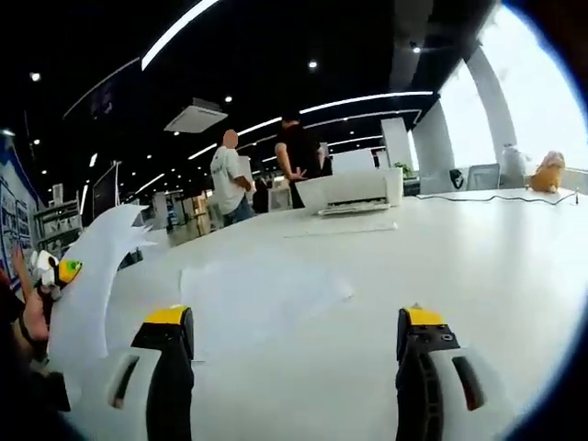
Q1. What's the depth to the spot at (357, 259)? Give it in inches.
A1. 11.4

Q2. is the camera less than 40 inches away from the printer near (354, 191)
A2. yes

Q3. Is the spot at (401, 134) or the loose sheets near (261, 295) the nearer one?
A3. loose sheets near (261, 295)

